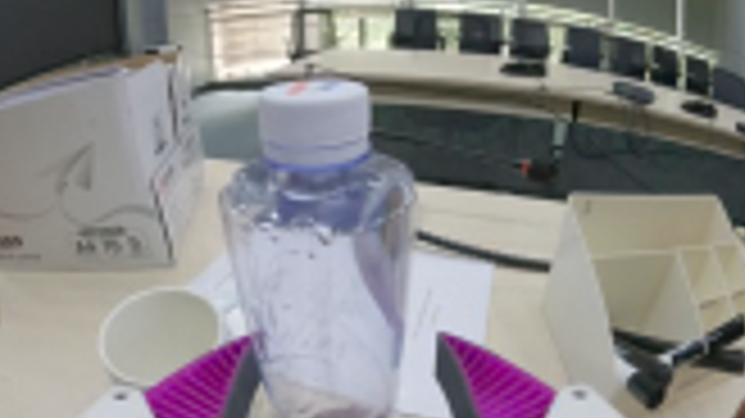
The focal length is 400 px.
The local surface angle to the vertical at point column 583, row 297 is 1°.
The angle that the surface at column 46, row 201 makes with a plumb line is 2°.
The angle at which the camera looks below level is 29°.
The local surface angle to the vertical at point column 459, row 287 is 89°.
